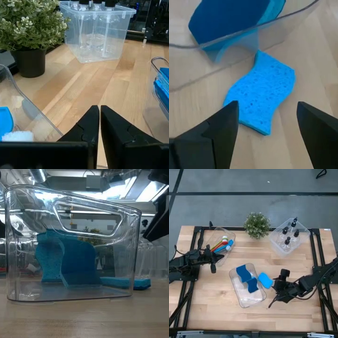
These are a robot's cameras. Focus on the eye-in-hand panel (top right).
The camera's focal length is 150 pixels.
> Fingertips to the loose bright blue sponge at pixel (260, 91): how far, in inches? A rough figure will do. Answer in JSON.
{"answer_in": 3}
